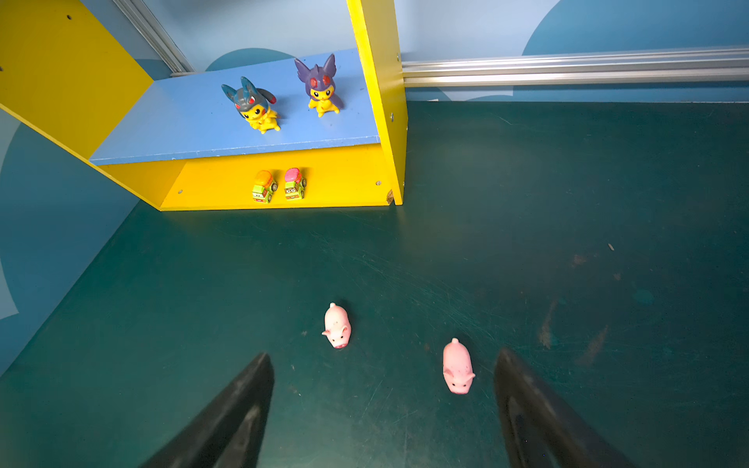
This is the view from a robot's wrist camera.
I need to know whether the small pink soft-plastic pig at (458,374) is less than 40 cm from the hand's fingertips. Yes.
